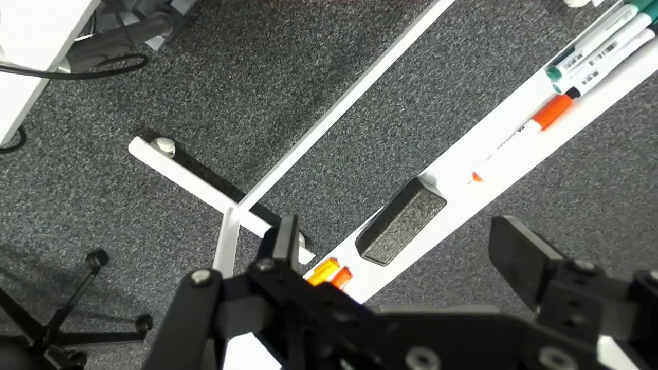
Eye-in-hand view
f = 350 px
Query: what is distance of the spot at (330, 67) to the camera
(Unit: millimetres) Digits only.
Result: 1129
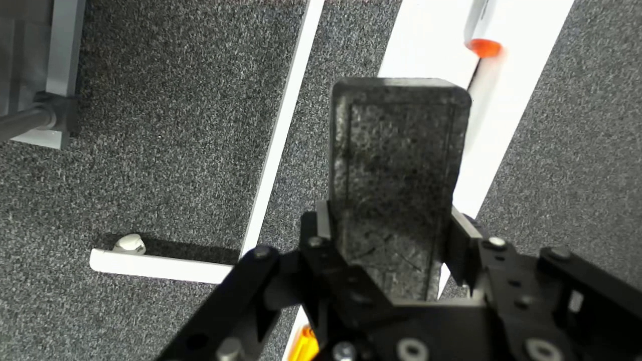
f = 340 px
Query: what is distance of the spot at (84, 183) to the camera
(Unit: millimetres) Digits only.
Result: 906
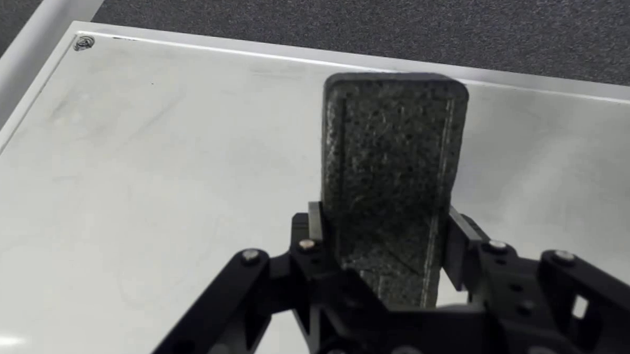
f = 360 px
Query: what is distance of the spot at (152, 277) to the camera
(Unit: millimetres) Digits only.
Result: 318
